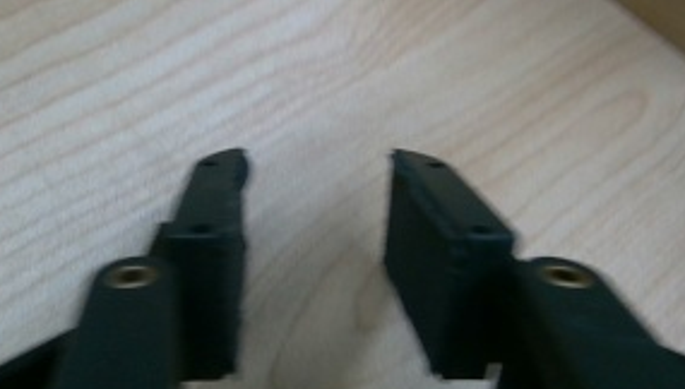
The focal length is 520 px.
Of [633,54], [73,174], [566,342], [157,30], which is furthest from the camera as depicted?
[633,54]

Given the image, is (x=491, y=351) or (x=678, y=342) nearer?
(x=491, y=351)

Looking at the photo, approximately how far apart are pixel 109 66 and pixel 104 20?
15mm

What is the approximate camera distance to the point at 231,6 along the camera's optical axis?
13.7 centimetres

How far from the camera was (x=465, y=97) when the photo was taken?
138 millimetres

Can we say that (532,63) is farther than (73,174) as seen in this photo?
Yes

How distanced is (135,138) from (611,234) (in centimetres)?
11.2

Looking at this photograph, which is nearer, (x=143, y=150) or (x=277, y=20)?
(x=143, y=150)

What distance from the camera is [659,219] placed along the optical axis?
0.439ft

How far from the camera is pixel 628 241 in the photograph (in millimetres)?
129

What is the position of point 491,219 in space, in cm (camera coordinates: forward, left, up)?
(7.8, -2.1, -0.4)

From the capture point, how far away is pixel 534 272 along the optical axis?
74 millimetres

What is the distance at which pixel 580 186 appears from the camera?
13.3 cm

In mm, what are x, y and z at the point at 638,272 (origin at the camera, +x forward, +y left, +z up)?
(126, -66, -18)

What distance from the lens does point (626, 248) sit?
128 mm

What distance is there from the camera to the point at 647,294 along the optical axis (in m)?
0.124

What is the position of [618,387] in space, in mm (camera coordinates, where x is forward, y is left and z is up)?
(57, -28, -20)

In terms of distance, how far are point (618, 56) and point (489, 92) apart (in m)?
0.044

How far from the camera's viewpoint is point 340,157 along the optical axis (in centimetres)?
12.3

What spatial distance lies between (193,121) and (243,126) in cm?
1.2

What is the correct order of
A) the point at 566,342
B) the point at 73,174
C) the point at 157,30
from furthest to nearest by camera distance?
the point at 157,30 → the point at 73,174 → the point at 566,342

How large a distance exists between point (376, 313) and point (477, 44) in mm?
81

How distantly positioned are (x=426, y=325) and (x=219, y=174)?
0.043 meters
